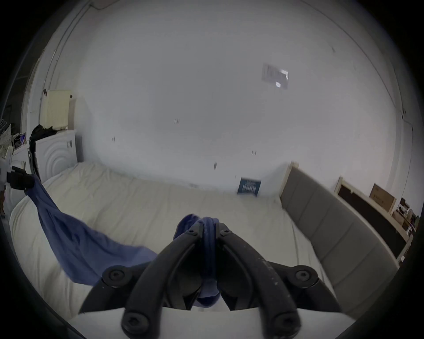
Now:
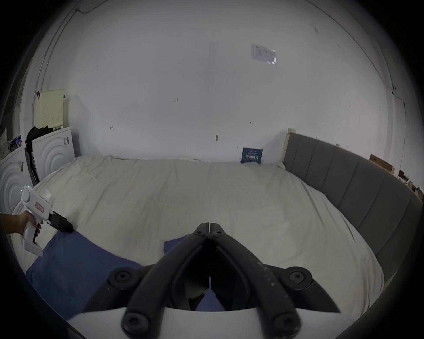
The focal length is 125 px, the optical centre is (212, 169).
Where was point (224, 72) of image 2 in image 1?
[230, 96]
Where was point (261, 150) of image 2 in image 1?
[259, 182]
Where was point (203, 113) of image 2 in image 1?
[203, 139]
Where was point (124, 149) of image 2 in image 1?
[124, 163]
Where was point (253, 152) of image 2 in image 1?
[251, 184]
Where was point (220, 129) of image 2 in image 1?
[219, 158]
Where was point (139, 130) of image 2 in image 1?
[139, 147]
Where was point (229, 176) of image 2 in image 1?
[220, 212]
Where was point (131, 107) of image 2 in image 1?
[133, 123]
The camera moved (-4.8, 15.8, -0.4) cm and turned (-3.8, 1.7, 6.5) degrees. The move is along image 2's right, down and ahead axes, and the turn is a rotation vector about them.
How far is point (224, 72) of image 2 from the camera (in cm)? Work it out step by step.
In image 1: (230, 96)
Lens distortion: too large to triangulate
Estimated depth: about 76.9 cm
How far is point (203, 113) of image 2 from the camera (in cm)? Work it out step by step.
In image 1: (203, 139)
Lens distortion: too large to triangulate
Estimated depth: about 89.5 cm
